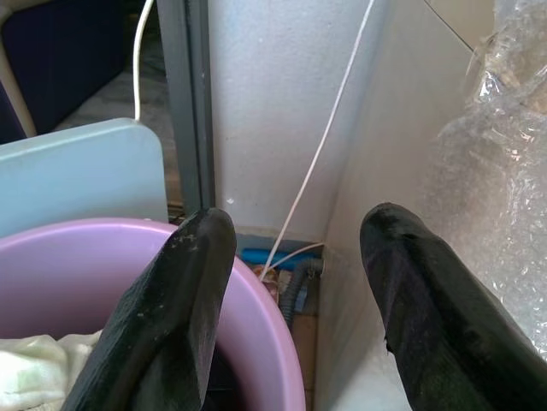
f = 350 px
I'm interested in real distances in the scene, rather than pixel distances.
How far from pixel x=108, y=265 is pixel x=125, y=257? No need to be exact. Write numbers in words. Two centimetres
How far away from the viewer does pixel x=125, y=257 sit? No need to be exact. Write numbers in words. Thirty-four centimetres
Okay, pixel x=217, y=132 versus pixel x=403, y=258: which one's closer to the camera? Pixel x=403, y=258
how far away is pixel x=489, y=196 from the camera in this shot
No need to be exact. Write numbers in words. Twenty-one centimetres
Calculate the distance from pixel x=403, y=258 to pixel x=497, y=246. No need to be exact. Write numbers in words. Seventeen centimetres
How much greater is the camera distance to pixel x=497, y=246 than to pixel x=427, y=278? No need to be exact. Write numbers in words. Fourteen centimetres
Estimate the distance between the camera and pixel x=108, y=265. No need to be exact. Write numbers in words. Thirty-four centimetres
